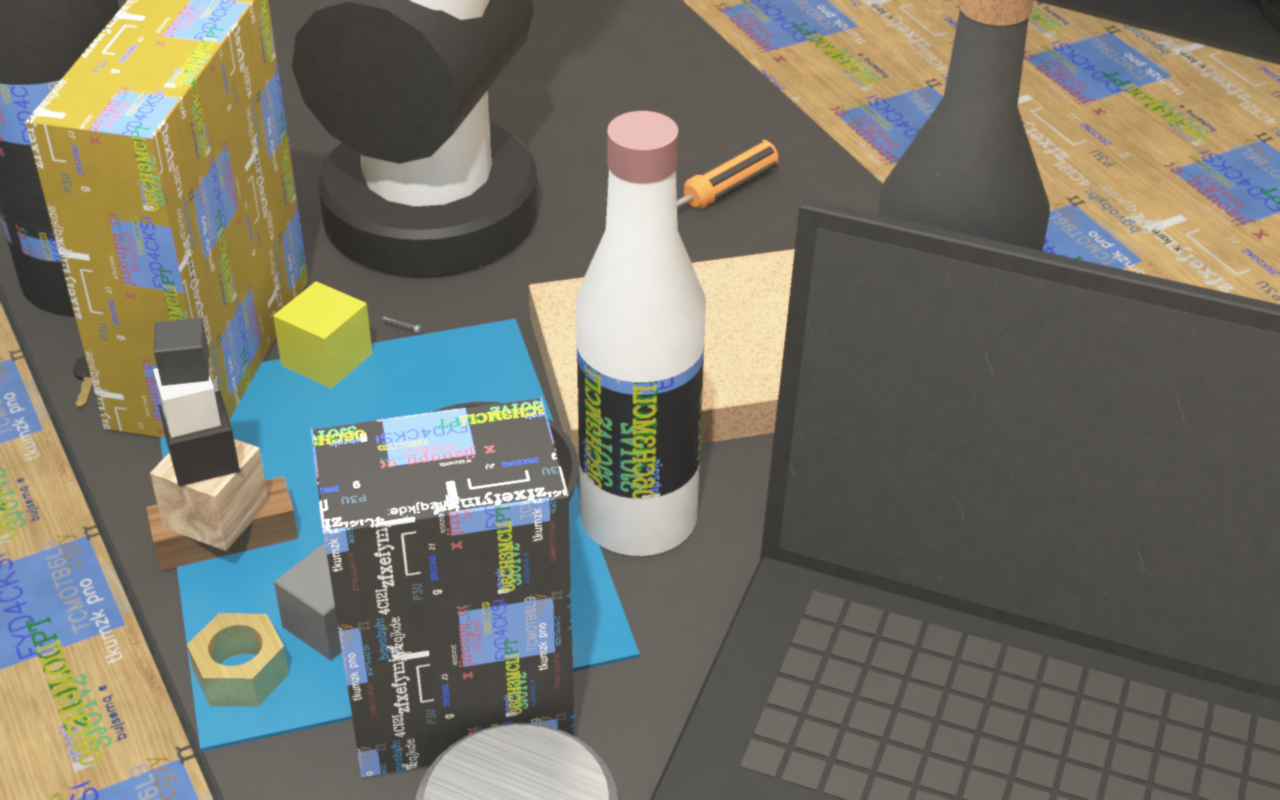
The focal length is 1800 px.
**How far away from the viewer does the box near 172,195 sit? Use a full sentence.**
The camera sees the box near 172,195 at a depth of 85.7 cm.

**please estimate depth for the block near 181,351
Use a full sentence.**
The block near 181,351 lies at roughly 81.3 cm from the camera.

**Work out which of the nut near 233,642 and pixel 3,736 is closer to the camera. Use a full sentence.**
Of the nut near 233,642 and pixel 3,736, the lower depth value goes to the nut near 233,642.

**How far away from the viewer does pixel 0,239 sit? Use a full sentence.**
From the viewpoint of this photo, pixel 0,239 is 109.5 cm away.

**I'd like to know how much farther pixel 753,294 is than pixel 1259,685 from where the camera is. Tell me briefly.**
Relative to pixel 1259,685, pixel 753,294 is further back by 19.9 cm.

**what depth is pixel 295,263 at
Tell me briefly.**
Pixel 295,263 has a depth from the camera of 103.7 cm.

